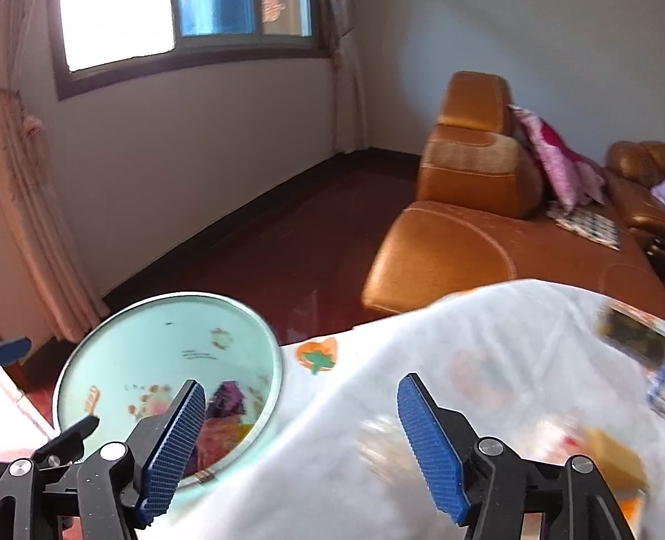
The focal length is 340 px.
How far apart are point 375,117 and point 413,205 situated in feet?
5.711

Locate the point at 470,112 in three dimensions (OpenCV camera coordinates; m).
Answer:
(0.556, -0.625, 1.182)

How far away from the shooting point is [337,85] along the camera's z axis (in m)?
2.223

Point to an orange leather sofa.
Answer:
(469,241)

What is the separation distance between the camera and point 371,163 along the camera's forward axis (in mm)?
2616

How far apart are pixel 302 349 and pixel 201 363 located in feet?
0.734

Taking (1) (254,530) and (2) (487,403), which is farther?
(2) (487,403)

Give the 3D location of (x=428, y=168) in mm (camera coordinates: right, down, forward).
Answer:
(326, -342, 1101)

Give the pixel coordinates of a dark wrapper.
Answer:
(631, 333)

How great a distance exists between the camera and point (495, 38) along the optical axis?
71.28 inches

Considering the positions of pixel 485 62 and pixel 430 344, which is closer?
pixel 430 344

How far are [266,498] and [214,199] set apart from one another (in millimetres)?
1556

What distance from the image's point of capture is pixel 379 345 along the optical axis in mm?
280

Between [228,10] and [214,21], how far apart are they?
0.402 ft

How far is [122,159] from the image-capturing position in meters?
1.039

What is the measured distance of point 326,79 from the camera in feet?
7.009

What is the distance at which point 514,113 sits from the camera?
1168mm

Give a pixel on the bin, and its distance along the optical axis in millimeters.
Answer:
(146, 347), 350 millimeters

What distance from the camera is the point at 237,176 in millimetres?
1651

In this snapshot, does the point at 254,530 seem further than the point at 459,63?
No
